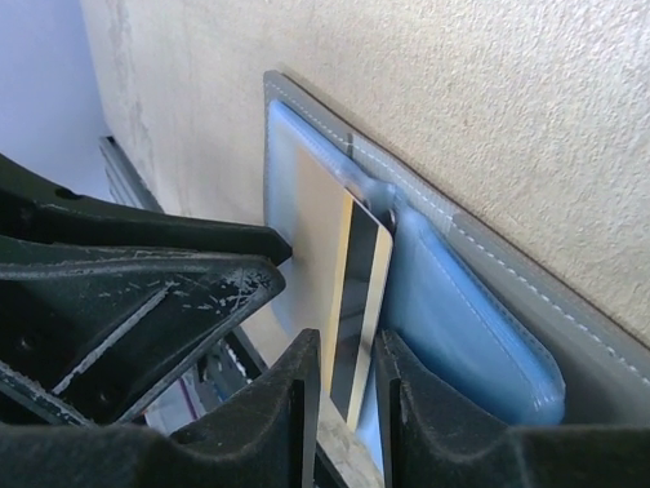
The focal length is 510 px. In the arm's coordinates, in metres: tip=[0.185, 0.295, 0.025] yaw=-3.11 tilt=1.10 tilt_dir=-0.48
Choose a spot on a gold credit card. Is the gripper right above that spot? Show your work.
Gold credit card: at (341, 245)
Going straight down, the gripper lands at: (366, 332)
Offset right in the image ~ -0.011 m
Offset up in the image ~ 0.024 m
Image right, in the arm's axes = (cos(yaw), sin(yaw)) = (cos(-3.11), sin(-3.11)) = (-1.000, -0.032)
Image up, in the arm's axes = (-sin(yaw), cos(yaw)) = (0.032, -1.000)
Move = offset right * image right + offset up * image up = -0.011 * (-1.000, -0.032) + 0.024 * (0.032, -1.000) = (0.012, -0.024) m
Target = tip + move = (0.185, 0.295) + (0.012, -0.024) = (0.197, 0.271) m
Distance to move = sqrt(0.012**2 + (-0.024)**2) = 0.027 m
Lined up (within 0.02 m)? 0.027 >= 0.02, so no
